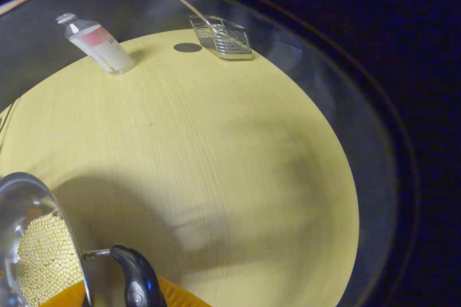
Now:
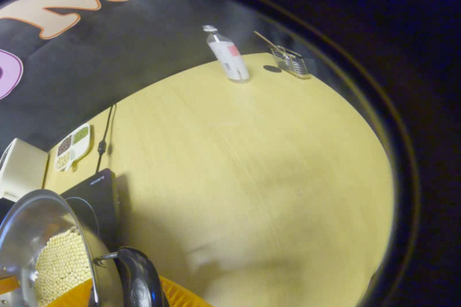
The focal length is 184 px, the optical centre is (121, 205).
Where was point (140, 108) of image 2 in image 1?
[28, 105]
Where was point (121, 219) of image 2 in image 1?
out of view
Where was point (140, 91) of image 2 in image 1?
[39, 82]
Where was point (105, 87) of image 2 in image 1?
[7, 83]
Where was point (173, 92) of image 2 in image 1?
[55, 88]
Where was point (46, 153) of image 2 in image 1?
out of view
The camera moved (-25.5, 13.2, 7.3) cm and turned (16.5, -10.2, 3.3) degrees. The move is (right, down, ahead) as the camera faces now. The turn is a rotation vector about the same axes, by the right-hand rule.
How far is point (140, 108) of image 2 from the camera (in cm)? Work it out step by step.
In image 1: (28, 105)
Lens distortion: too large to triangulate
Estimated depth ≈ 45.4 cm
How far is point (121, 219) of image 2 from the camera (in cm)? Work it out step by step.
In image 1: out of view, so can't triangulate
Estimated depth ≈ 35.6 cm
